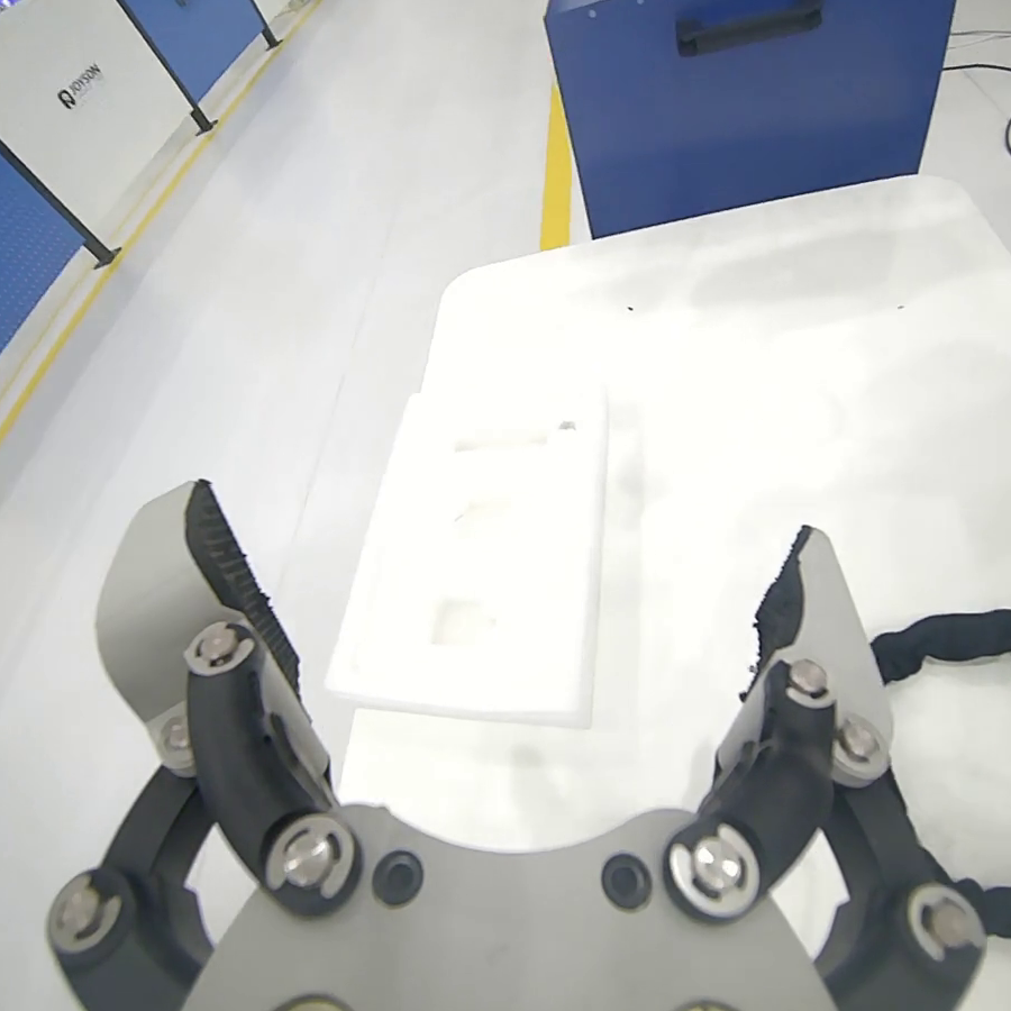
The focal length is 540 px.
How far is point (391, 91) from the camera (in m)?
2.813
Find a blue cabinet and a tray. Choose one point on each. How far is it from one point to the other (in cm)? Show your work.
Blue cabinet: at (749, 67), depth ≈ 54.8 cm
Tray: at (412, 675), depth ≈ 39.9 cm
Difference in the image plane ≈ 67.7 cm
Depth difference = 54.8 − 39.9 = 14.9 cm
Distance = √(difference in the image plane² + depth difference²) = √(67.7² + 14.9²) = 69.3 cm
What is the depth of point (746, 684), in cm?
36.2
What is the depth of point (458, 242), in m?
1.867
